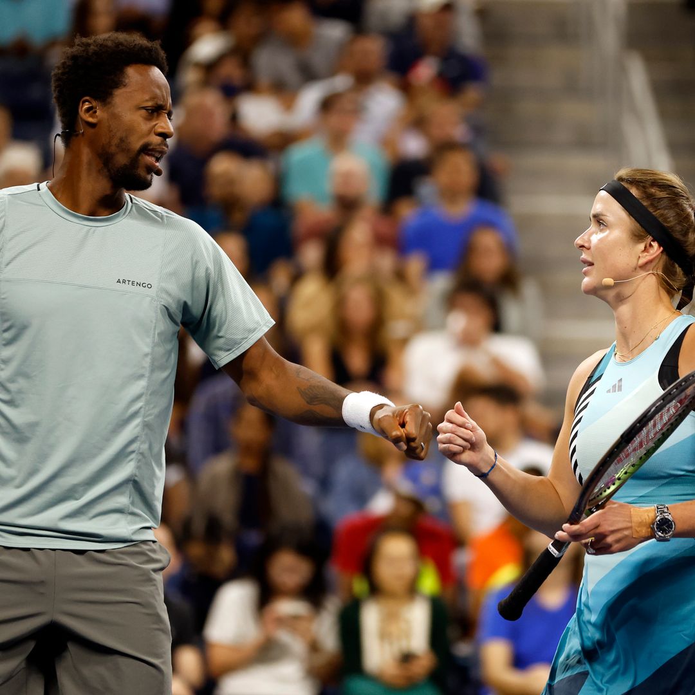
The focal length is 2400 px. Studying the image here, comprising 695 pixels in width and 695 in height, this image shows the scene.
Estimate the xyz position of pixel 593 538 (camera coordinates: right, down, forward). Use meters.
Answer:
(0.57, 0.44, 5.57)

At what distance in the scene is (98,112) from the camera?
582cm

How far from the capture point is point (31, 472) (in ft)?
17.7

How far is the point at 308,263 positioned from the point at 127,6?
16.3ft

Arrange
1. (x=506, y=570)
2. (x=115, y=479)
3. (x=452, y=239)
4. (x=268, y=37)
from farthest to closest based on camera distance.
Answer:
1. (x=268, y=37)
2. (x=452, y=239)
3. (x=506, y=570)
4. (x=115, y=479)

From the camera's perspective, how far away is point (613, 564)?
6.00 metres

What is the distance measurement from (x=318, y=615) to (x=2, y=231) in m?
6.82

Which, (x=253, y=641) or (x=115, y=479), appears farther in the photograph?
(x=253, y=641)

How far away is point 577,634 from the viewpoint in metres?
6.16

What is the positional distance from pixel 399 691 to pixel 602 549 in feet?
20.8

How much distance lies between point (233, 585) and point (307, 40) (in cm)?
849

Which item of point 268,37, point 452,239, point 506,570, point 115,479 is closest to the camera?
point 115,479

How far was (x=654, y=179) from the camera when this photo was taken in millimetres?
6336

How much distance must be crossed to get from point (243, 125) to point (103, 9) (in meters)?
1.62

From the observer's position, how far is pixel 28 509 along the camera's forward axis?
5379 millimetres

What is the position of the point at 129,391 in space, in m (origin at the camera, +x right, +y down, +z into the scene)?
(-0.50, 0.10, 5.53)

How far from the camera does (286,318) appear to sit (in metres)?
14.7

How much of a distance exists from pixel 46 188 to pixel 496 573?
659 centimetres

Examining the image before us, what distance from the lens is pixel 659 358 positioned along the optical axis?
6051 mm

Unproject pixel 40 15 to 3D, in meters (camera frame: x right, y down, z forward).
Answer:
(-2.54, -2.74, 19.80)

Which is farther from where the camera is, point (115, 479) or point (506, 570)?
point (506, 570)

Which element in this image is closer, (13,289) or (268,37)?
(13,289)

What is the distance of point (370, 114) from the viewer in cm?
1856
